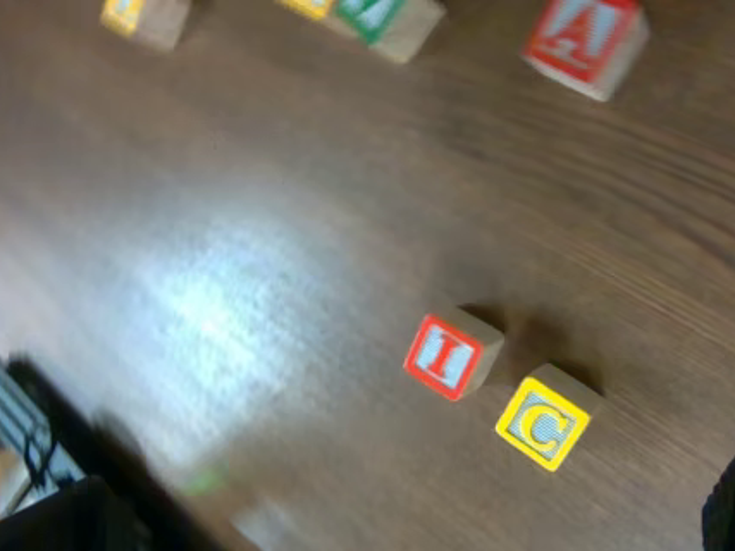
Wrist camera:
**Question:** is a 1.6 cm opening between the fingers wide enough for the small cube seen at (553,405)? Return JSON.
**Answer:** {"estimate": false}

**Question:** Which way does the block seen at (591,35) have to go in the picture to reach the small cube seen at (553,405)? Up or down? Return JSON.
**Answer:** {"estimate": "down"}

**Question:** right or left: to end up in the horizontal centre of the frame, which way does the small cube seen at (553,405) move? Return JSON.
**Answer:** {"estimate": "left"}

